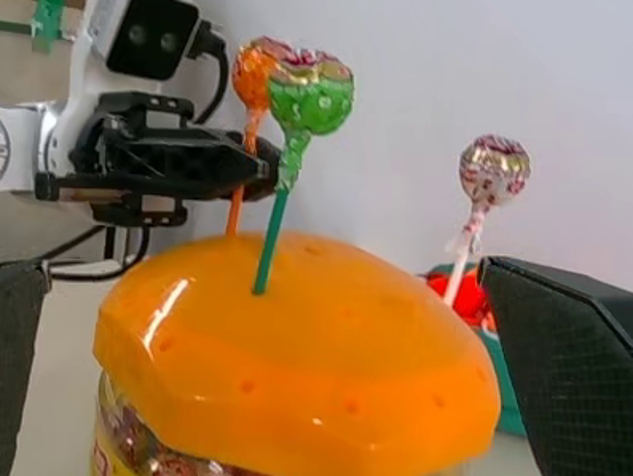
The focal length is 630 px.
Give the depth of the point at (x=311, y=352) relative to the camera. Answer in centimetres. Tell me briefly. Relative to the camera, the point at (x=311, y=352) sits at a depth of 19.6 centimetres.
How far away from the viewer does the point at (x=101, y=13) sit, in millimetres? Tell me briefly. The estimated depth of the point at (x=101, y=13) from the camera is 281 millimetres.
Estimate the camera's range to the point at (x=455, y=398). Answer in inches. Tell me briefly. The point at (x=455, y=398) lies at roughly 7.8 inches from the camera.
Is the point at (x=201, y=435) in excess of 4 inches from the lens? yep
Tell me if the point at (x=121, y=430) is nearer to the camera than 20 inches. yep
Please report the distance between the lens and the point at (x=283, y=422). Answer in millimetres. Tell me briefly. The point at (x=283, y=422) lies at roughly 184 millimetres from the camera.
